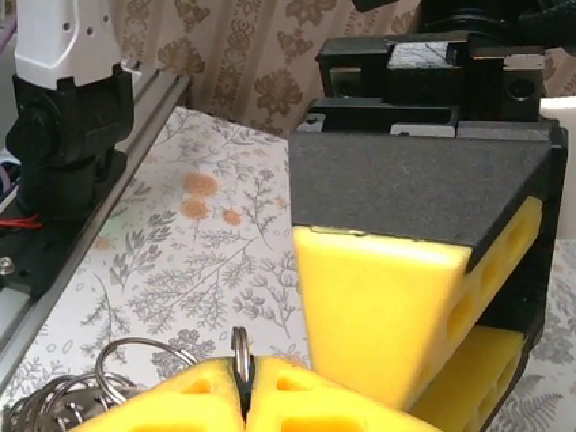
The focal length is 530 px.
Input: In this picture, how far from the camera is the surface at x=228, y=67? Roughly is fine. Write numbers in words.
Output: Seven hundred thirteen millimetres
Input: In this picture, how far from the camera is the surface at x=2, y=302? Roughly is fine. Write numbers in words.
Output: Three hundred ninety millimetres
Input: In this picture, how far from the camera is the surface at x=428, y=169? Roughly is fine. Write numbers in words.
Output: One hundred fourteen millimetres
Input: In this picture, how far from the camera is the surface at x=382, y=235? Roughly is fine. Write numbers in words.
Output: One hundred four millimetres
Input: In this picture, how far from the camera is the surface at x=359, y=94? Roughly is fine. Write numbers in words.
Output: One hundred fifty-one millimetres
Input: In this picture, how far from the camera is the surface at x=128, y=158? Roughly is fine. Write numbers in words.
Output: Five hundred fifty-nine millimetres
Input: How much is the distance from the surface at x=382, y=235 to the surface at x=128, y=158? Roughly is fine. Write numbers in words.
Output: Four hundred ninety-eight millimetres
